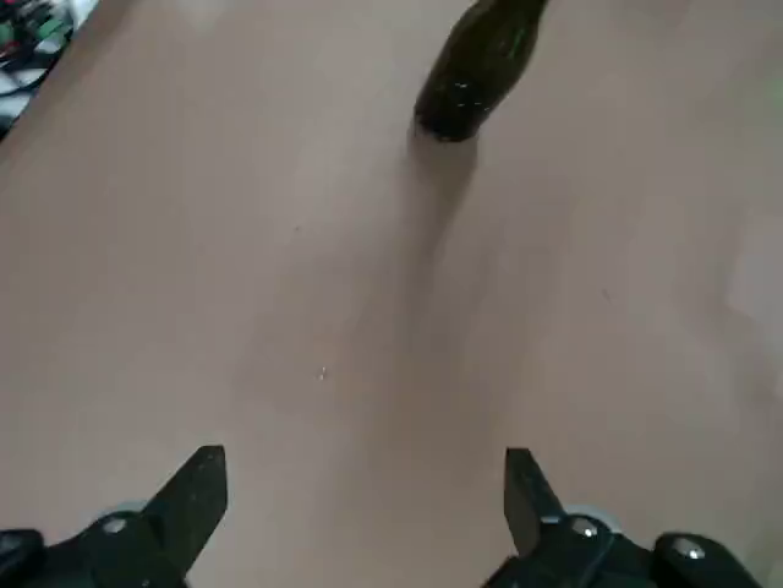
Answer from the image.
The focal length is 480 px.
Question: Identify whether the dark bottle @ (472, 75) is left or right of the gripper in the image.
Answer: right

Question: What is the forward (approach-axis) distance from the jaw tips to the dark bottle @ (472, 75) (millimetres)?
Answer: 348

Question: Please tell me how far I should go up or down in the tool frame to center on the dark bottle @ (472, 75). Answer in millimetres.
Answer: up 233

